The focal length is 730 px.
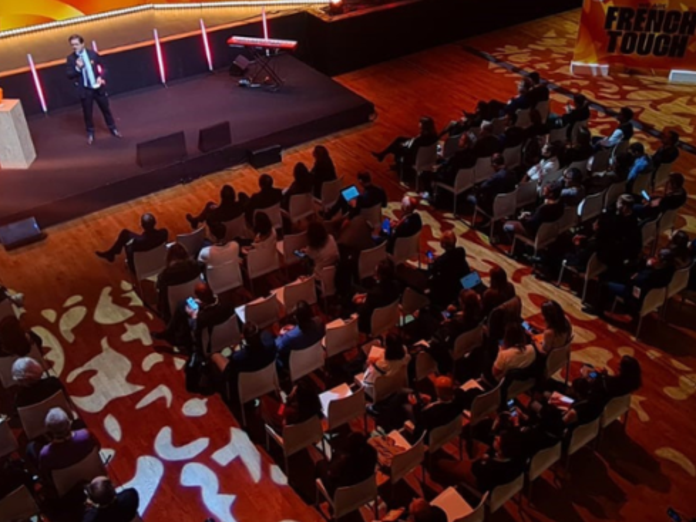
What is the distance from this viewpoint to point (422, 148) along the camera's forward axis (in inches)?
373

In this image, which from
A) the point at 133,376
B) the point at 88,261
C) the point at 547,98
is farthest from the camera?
the point at 547,98

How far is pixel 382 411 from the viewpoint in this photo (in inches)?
244

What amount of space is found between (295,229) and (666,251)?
402cm

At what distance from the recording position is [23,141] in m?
9.98

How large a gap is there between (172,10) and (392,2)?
399 centimetres

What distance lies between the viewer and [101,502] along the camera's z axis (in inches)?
197

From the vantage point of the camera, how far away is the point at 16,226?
29.8 ft

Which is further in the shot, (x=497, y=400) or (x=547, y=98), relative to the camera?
(x=547, y=98)

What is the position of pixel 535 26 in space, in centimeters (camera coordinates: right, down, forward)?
(402, -501, 1537)

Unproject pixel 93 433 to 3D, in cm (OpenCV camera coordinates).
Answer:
(-224, 152, 668)

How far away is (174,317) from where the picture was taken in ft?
24.2

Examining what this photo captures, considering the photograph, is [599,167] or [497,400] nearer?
[497,400]

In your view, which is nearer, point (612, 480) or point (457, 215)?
point (612, 480)

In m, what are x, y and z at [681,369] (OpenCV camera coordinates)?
(3.35, 1.08, 7.21)

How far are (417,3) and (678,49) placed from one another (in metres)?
4.73

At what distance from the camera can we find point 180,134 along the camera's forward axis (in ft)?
33.3

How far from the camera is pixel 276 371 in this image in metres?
6.58

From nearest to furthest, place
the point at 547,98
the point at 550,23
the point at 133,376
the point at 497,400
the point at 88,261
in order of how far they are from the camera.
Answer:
1. the point at 497,400
2. the point at 133,376
3. the point at 88,261
4. the point at 547,98
5. the point at 550,23

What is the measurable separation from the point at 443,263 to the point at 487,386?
4.95 ft

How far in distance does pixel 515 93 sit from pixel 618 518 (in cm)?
844

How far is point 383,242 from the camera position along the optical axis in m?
7.94

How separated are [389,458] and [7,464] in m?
2.81
